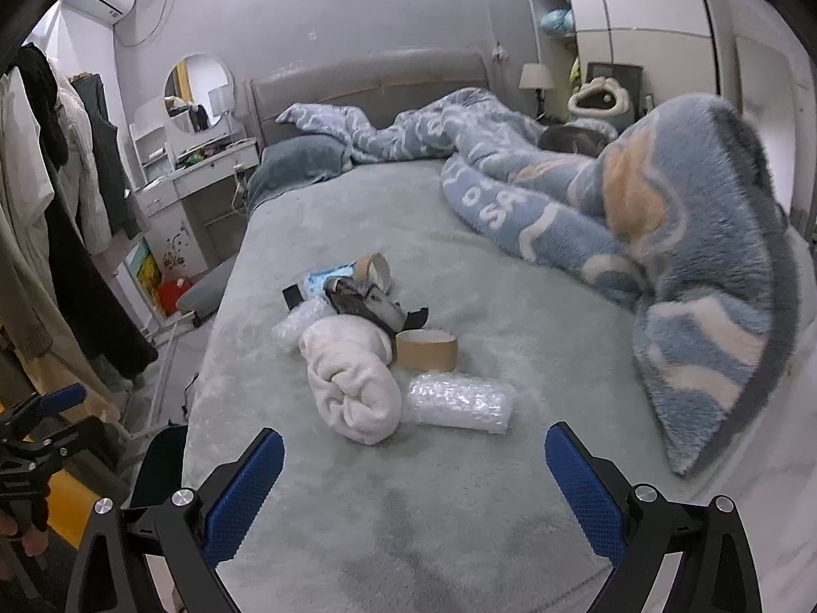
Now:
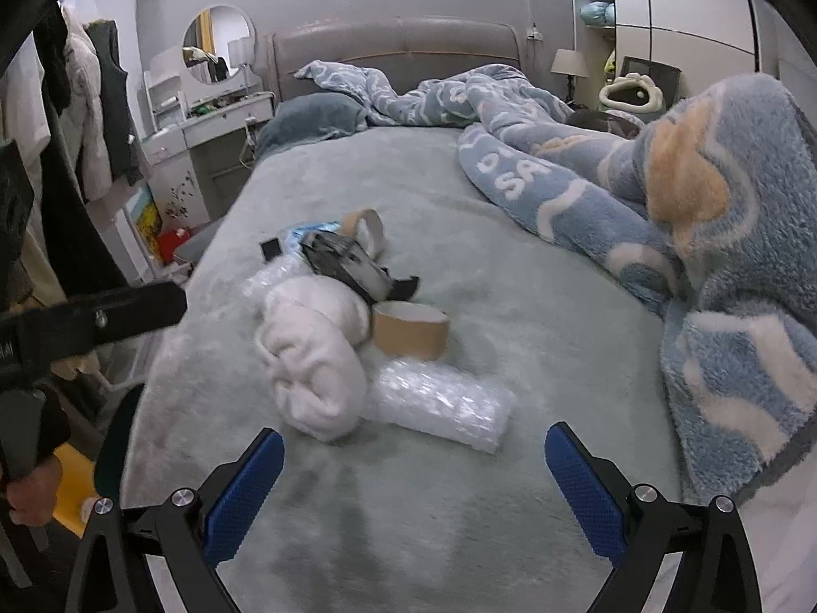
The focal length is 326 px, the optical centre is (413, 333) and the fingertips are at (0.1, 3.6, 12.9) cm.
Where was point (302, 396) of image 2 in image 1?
[354, 409]
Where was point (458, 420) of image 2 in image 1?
[475, 412]
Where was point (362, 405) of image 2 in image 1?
[400, 411]
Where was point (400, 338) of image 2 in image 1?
[421, 357]
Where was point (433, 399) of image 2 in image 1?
[454, 398]
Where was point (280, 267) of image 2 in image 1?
[308, 310]
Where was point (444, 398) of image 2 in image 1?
[462, 397]
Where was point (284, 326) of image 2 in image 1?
[333, 356]
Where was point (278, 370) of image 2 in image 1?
[331, 391]
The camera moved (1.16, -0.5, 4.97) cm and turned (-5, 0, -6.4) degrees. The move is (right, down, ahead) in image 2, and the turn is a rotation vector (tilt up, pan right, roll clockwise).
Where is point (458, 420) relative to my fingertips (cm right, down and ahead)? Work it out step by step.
In image 1: (475, 412)
Lens distortion: small
With the camera's turn undone = (475, 412) rotated by (5, 0, 6.4) degrees = (466, 389)
Parallax in y = 389 - 420 = -31 px
Pixels from centre = 389 - 333 = 56 px
Depth = (focal length × move down - pixels from centre × move ahead) / parallax = (326 × (-0.5) - 56 × 4.97) / (-31) = (-163 - 278.32) / (-31) = -441.32 / (-31) = 14.2 cm
Right of the camera ≈ 2.0 cm
Down from the camera ≈ 4.0 cm
From the fingertips = (right, down, depth) - fingertips = (2.0, 4.0, 14.2) - (0.1, 3.6, 12.9) = (1.9, 0.4, 1.3) cm
Between the fingers? maybe
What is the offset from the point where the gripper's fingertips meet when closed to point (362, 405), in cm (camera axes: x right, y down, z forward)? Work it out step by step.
In image 1: (400, 411)
Lens distortion: small
With the camera's turn undone = (400, 411) rotated by (5, 0, 6.4) degrees = (393, 380)
Parallax in x = 393 - 362 = 31 px
Pixels from centre = 393 - 413 = -20 px
Depth = (focal length × move right - pixels from centre × move ahead) / parallax = (326 × 1.16 - (-20) × 4.97) / 31 = (378.16 - (-99.4)) / 31 = 477.56 / 31 = 15.4 cm
Right of the camera = (x - centre x) × depth / focal length = (362 - 413) × 15.4 / 326 = -2.4 cm
Down from the camera = (y - centre y) × depth / focal length = (405 - 333) × 15.4 / 326 = 3.4 cm
From the fingertips = (right, down, depth) - fingertips = (-2.4, 3.4, 15.4) - (0.1, 3.6, 12.9) = (-2.5, -0.2, 2.5) cm
Between the fingers? no
